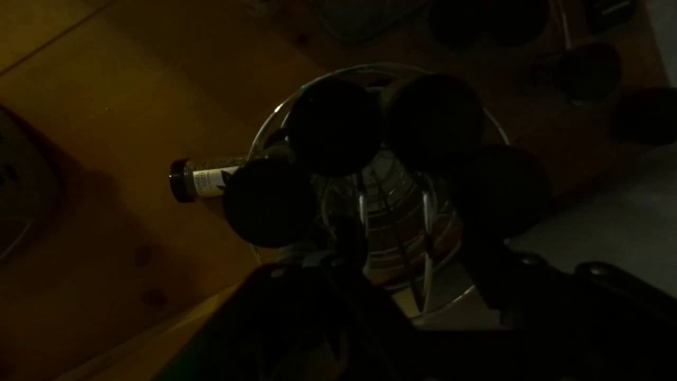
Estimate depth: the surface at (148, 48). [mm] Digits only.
385

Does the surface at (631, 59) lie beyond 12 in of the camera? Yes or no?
yes

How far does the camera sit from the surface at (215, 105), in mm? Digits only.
401

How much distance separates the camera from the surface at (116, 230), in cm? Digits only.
43.6

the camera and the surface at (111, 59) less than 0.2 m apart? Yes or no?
no

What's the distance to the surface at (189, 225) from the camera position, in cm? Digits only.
43.6

